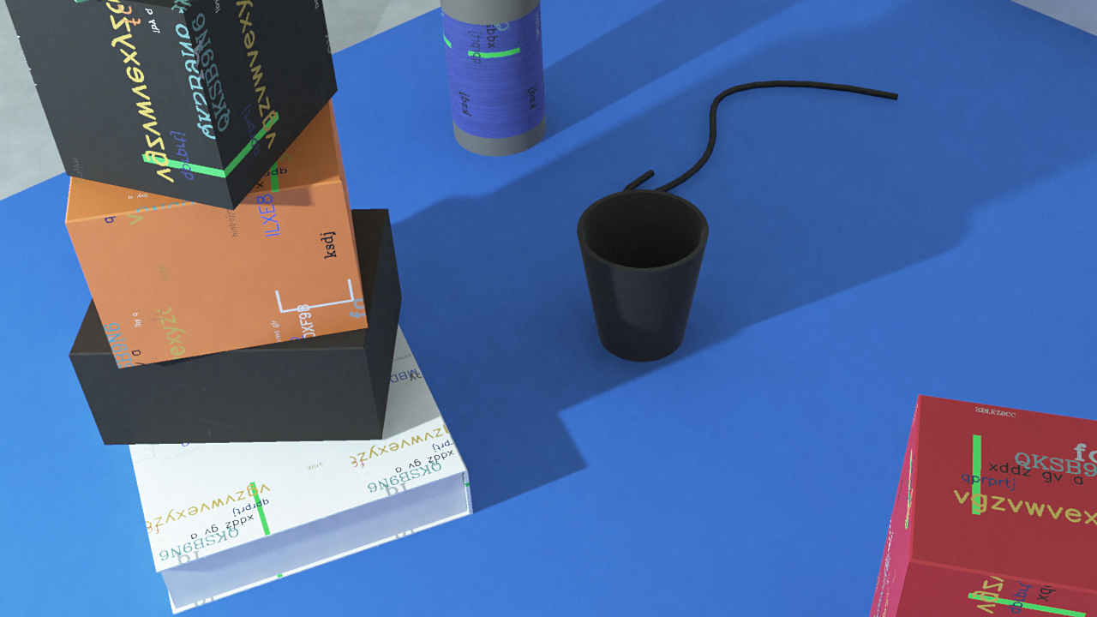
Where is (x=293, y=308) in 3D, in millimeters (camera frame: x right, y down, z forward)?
(-119, 0, 603)

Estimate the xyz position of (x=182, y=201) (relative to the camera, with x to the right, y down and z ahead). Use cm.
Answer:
(-15.7, -4.6, 55.4)

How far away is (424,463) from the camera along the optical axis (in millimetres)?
642

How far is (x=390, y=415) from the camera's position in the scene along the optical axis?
667mm

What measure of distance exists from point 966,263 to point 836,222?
3.30 inches

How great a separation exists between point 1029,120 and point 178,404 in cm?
60.6

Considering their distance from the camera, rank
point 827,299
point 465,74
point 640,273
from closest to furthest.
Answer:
point 640,273, point 827,299, point 465,74

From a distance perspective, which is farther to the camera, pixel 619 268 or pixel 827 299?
pixel 827 299

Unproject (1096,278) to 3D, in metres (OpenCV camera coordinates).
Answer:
(0.329, -0.018, 0.776)

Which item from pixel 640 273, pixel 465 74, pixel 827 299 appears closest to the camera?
pixel 640 273

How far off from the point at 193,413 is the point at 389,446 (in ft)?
0.32

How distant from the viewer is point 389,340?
68.6 cm

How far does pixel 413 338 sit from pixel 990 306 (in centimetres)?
34.0

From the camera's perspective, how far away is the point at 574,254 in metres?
0.81

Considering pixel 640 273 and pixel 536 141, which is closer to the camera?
pixel 640 273

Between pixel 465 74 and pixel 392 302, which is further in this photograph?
pixel 465 74

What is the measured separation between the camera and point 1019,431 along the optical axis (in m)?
0.43

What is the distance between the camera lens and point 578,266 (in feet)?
2.63

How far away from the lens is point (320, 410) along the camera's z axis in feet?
2.10

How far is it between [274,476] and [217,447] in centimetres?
3.8

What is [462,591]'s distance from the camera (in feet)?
2.05

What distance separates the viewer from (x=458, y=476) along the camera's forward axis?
64.2 cm

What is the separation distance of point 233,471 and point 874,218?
0.43 metres
